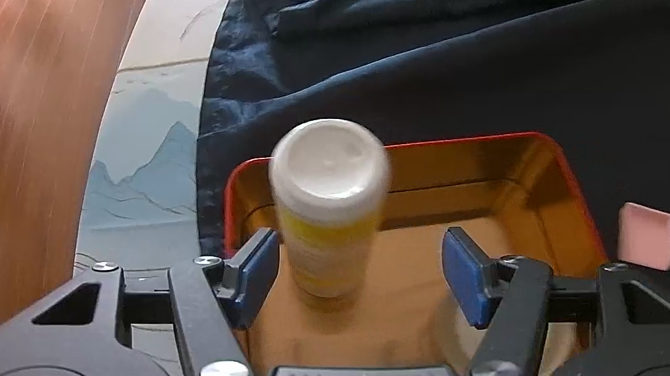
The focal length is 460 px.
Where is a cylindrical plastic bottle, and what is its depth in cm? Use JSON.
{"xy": [327, 203], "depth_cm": 16.8}
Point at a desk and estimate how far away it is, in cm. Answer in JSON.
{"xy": [150, 148], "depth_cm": 30.9}
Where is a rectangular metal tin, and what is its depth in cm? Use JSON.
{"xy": [563, 185], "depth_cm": 24.1}
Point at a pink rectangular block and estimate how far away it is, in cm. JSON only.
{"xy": [644, 235], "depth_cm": 27.7}
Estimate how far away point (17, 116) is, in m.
1.259
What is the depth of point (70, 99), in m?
1.323
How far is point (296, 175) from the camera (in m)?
0.171
